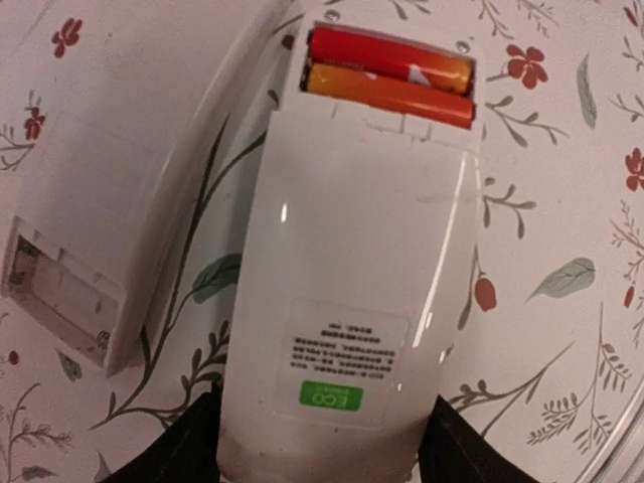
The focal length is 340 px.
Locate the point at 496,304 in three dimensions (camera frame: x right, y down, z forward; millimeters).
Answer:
(54, 21, 94)

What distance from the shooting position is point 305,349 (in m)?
0.077

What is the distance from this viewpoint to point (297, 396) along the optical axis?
0.077 metres

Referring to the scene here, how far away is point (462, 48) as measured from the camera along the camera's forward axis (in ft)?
0.255

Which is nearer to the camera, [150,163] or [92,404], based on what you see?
[150,163]

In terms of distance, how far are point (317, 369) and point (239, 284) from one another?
0.027m

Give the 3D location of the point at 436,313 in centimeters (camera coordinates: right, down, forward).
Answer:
(2.7, 1.8, 7.6)

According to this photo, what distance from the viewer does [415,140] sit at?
0.247 ft

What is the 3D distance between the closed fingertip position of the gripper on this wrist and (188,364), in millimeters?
42

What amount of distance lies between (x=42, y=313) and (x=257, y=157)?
0.088 meters

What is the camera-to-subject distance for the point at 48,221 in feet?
0.249

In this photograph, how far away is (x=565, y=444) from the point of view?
96 millimetres

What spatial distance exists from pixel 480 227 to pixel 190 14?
10.1cm

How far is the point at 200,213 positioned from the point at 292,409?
0.058 metres

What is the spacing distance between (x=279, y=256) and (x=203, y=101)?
0.042 m

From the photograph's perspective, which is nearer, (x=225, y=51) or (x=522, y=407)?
(x=225, y=51)

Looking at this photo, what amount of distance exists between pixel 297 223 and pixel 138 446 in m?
0.100

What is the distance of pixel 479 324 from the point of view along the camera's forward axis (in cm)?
9.4

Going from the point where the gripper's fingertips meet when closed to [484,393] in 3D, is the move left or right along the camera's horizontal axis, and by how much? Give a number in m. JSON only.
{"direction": "right", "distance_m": 0.053}

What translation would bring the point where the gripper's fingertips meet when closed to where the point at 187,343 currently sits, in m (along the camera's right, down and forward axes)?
(-0.040, -0.020, 0.001)

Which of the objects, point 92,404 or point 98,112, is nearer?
point 98,112

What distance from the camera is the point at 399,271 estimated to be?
2.99 inches

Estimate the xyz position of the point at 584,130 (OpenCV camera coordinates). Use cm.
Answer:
(9.3, -3.8, 9.2)

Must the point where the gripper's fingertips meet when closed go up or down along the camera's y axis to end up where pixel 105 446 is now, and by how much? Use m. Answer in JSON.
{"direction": "down", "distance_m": 0.028}

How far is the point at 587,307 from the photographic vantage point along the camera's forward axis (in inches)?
3.70
